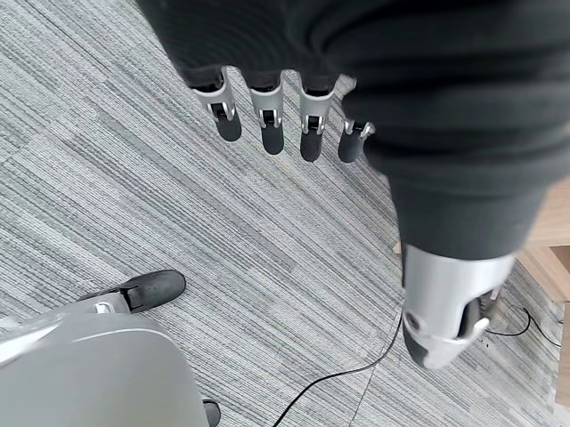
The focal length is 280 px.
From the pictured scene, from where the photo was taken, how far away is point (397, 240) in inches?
33.28

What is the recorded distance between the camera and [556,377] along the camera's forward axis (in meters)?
1.094

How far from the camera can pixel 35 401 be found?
0.174 meters

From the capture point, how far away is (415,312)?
0.297 feet

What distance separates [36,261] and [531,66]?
2.154 feet

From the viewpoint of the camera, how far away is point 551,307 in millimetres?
1197

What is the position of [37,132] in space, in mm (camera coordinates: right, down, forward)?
(-452, -173, 500)

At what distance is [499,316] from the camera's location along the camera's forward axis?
3.368ft

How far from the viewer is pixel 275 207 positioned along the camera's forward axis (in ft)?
2.234

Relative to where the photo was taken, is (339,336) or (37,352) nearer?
(37,352)

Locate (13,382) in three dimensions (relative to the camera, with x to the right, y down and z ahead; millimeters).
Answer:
(-179, 101, 178)

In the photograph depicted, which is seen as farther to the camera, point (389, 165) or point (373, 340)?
point (373, 340)

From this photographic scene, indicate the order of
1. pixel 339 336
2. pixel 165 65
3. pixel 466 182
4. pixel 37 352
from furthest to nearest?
pixel 339 336, pixel 165 65, pixel 37 352, pixel 466 182

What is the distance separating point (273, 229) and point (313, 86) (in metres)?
0.547

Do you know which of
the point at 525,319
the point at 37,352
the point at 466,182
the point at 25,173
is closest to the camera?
the point at 466,182

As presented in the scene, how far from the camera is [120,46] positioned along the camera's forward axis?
0.568 metres

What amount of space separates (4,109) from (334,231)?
708 millimetres

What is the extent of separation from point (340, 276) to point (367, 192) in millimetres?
260

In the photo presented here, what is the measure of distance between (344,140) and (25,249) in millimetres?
590

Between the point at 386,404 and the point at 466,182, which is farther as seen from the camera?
the point at 386,404

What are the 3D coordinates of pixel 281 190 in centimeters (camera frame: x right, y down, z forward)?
(-2.0, -9.4, 69.3)

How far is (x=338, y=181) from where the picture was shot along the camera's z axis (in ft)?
2.533

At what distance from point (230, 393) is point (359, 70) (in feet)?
2.219
